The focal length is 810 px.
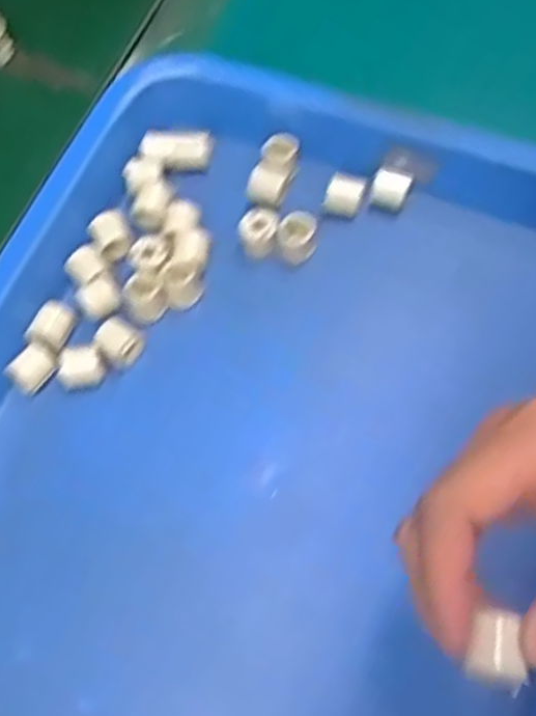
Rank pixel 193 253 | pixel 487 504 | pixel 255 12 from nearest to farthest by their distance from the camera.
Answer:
pixel 487 504
pixel 193 253
pixel 255 12

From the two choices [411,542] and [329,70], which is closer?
[411,542]

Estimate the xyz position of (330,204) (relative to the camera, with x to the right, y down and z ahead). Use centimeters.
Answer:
(3.5, -8.6, 47.2)

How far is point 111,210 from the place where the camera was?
464 millimetres

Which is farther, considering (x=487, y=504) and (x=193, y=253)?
(x=193, y=253)

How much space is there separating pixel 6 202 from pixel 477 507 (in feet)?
1.38

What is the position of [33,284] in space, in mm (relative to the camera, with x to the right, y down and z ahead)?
(-129, -40, 447)

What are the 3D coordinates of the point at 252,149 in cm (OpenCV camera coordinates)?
(-1.0, -12.1, 48.9)

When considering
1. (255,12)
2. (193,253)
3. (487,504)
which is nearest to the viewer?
(487,504)

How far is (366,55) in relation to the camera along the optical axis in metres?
1.47

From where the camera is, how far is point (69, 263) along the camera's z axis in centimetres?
45.0

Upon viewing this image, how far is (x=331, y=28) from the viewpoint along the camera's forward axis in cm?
139.4

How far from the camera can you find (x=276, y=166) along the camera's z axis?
476 millimetres

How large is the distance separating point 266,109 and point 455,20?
1073 mm

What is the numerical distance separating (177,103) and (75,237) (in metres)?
0.10

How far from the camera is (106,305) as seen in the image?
0.44 m

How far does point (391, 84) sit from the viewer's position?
1523mm

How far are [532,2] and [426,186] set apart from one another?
1089 mm

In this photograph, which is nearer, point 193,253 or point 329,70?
point 193,253

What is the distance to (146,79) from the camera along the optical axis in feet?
1.57

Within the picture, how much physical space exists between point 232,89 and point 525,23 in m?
1.13

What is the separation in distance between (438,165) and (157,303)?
0.17 metres

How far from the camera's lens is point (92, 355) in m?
0.42
